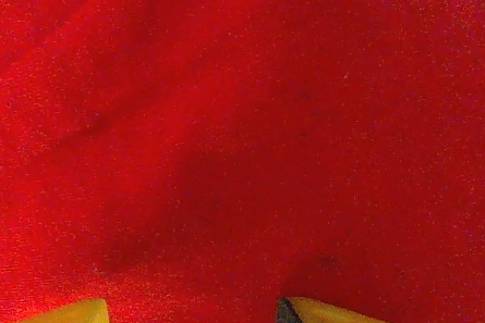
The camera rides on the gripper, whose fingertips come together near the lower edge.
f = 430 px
vertical aim offset for the red cloth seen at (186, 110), gripper frame:
4 centimetres up
